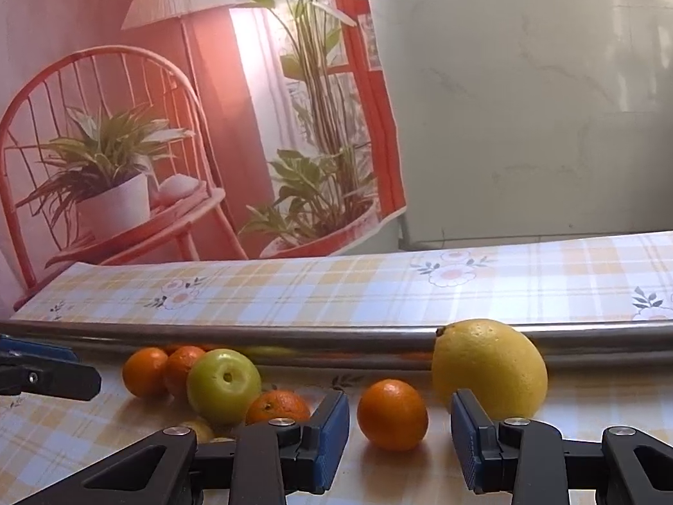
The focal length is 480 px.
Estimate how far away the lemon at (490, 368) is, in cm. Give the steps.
Real size ≈ 5.9 cm
Edges: (433, 351), (547, 386)
Apparent size = √((547 − 433)² + (386 − 351)²) = 119 px
Depth = focal length × real size / apparent size = 480 × 5.9 / 119 = 23.8 cm
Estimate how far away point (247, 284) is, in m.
0.446
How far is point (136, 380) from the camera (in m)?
0.303
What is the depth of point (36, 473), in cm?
25.8
